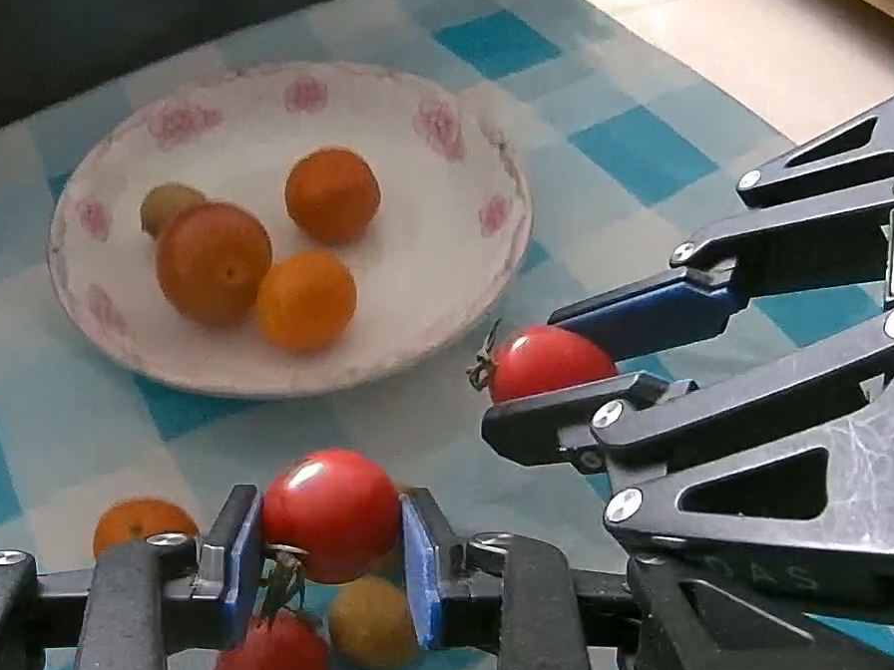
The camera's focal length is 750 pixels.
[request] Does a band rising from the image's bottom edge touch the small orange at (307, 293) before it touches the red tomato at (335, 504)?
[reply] No.
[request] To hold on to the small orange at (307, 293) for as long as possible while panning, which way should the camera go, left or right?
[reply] Left.
